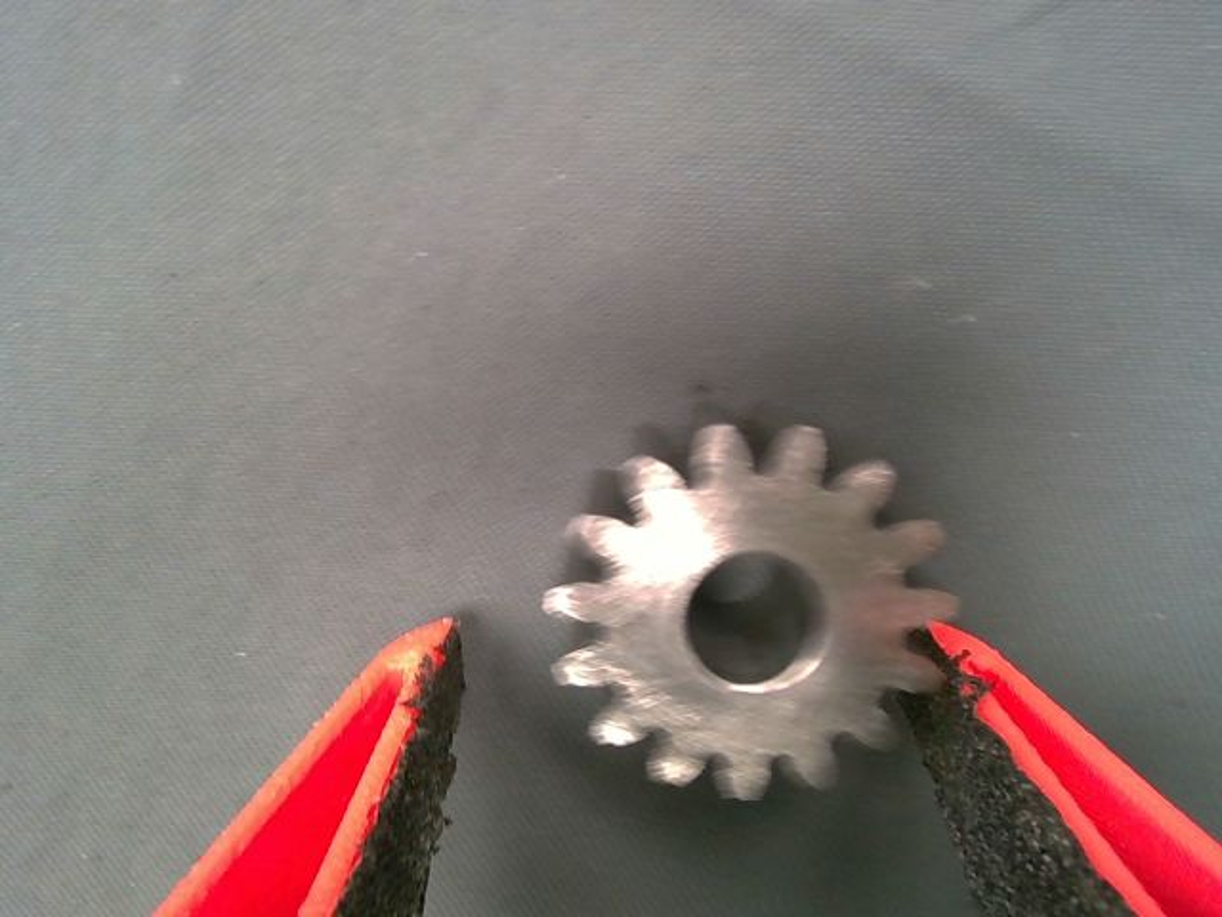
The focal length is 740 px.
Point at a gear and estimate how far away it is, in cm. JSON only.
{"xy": [736, 511], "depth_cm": 7.7}
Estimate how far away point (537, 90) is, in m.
0.093
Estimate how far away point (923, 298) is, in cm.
9.7
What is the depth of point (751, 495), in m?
0.077
